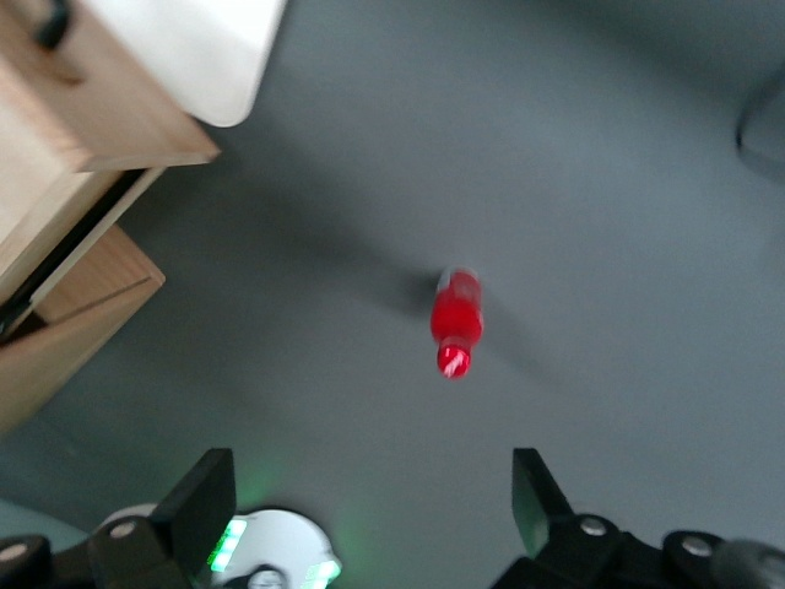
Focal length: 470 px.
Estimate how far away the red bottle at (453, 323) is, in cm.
46.1
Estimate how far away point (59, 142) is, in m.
0.247
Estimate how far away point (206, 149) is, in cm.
37.6
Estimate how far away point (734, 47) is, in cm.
45.1
